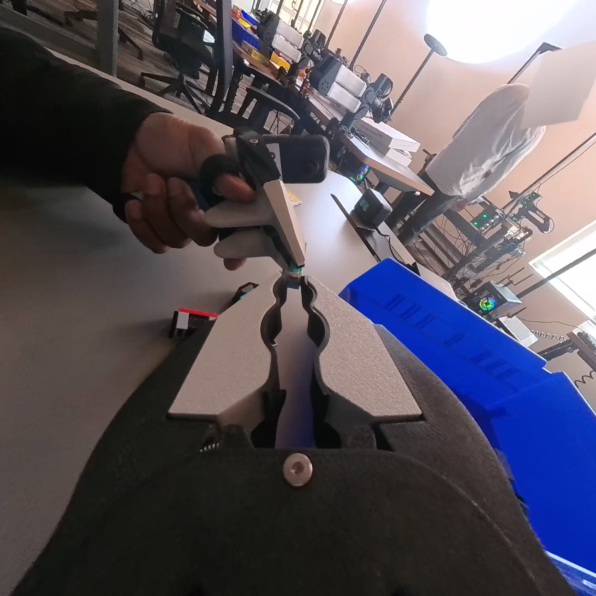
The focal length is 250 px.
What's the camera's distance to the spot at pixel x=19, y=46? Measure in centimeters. Close to 18.7 centimeters.
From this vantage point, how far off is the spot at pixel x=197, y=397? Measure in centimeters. 6.8 centimeters.
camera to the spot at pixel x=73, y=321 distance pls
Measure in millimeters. Looks like 176 millimeters.
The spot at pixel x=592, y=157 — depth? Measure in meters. Depth: 2.531 meters.
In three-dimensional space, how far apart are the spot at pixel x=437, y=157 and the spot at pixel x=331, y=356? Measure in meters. roughly 2.350 meters
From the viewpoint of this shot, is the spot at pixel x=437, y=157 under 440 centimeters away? yes
